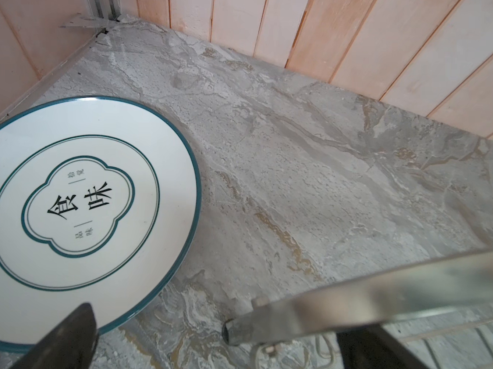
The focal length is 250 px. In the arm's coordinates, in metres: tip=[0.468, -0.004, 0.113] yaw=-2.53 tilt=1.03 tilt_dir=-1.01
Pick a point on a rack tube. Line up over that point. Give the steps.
Rack tube: at (365, 304)
Going straight down, the gripper lands at: (199, 328)
Offset right in the image ≈ 0.030 m
Offset up in the image ≈ -0.002 m
Image right, in the arm's axes = (cos(yaw), sin(yaw)) = (cos(-2.53), sin(-2.53)) = (-0.819, -0.574)
Image up, in the arm's axes = (-sin(yaw), cos(yaw)) = (0.574, -0.819)
Move = offset right × image right + offset up × image up = 0.030 × (-0.819, -0.574) + (-0.002) × (0.574, -0.819) = (-0.026, -0.016) m
New position = tip + move = (0.468, -0.004) + (-0.026, -0.016) = (0.442, -0.020) m
Length of the move = √((-0.026)² + (-0.016)²) = 0.031 m
Lined up to begin with (within 0.02 m)? 0.031 ≥ 0.02, so no
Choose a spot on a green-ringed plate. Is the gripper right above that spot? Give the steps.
Green-ringed plate: at (60, 220)
Going straight down, the gripper lands at: (199, 328)
Offset right in the image ≈ -0.117 m
Offset up in the image ≈ 0.072 m
Image right, in the arm's axes = (cos(yaw), sin(yaw)) = (cos(-2.53), sin(-2.53)) = (-0.819, -0.574)
Image up, in the arm's axes = (-sin(yaw), cos(yaw)) = (0.574, -0.819)
Move = offset right × image right + offset up × image up = -0.117 × (-0.819, -0.574) + 0.072 × (0.574, -0.819) = (0.137, 0.008) m
New position = tip + move = (0.468, -0.004) + (0.137, 0.008) = (0.605, 0.004) m
Length of the move = √(0.137² + 0.008²) = 0.137 m
Lined up (within 0.02 m)? 0.137 ≥ 0.02, so no
